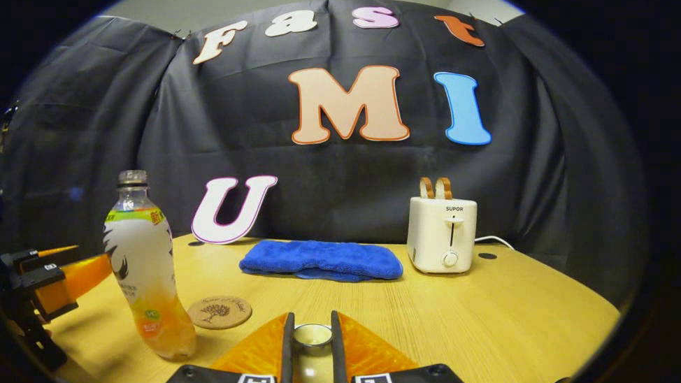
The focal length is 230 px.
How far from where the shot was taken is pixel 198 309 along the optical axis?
234 mm

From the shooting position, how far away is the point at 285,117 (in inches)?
29.02

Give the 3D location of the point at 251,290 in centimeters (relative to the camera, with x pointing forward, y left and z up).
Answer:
(33.2, 15.3, -19.3)

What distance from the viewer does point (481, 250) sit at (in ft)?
1.865

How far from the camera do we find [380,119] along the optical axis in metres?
0.700

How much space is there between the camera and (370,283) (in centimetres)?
38.6

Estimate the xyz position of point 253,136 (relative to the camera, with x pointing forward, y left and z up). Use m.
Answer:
(0.748, 0.305, 0.232)

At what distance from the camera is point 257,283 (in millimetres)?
367

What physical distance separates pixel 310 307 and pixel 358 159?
529 mm

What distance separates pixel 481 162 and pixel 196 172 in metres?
1.045

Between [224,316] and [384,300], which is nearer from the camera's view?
[224,316]

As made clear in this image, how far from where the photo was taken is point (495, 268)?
0.409 meters

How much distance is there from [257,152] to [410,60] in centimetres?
71.4

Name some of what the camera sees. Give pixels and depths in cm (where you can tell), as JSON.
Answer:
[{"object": "table", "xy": [494, 319]}, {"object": "teacup lid", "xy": [312, 360]}, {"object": "coaster", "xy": [219, 312], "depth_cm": 23.9}, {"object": "blue towel", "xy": [321, 260], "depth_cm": 41.6}, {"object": "white toaster", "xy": [442, 233], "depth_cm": 40.8}]

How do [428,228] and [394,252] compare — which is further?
[394,252]

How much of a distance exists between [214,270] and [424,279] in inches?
17.61

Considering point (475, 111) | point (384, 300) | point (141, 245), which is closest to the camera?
point (141, 245)

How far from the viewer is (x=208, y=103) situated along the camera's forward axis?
0.781m
